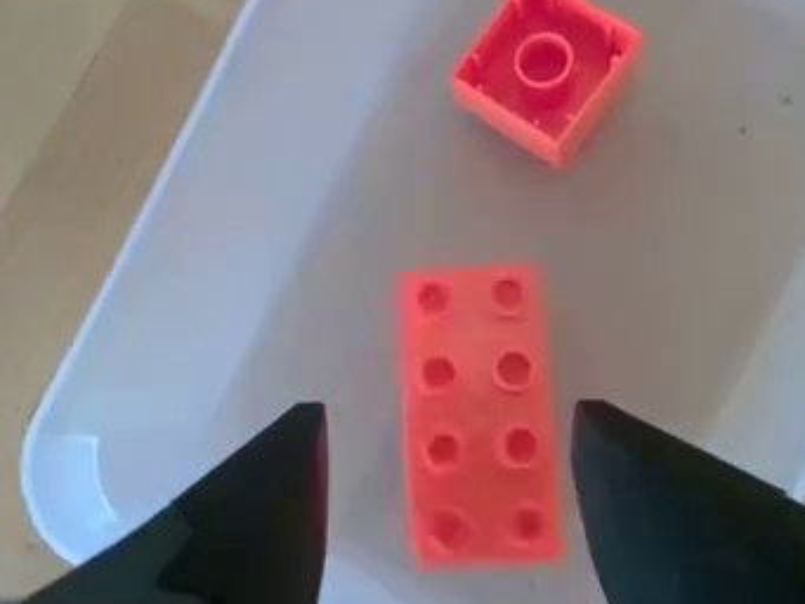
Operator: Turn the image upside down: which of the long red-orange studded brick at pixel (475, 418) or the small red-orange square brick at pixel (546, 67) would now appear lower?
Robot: the small red-orange square brick
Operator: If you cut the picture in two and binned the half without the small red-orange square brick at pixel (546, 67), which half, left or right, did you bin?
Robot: left
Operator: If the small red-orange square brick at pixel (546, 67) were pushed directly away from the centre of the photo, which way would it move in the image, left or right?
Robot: right
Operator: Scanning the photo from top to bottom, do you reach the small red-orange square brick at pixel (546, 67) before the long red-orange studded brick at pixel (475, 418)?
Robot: yes
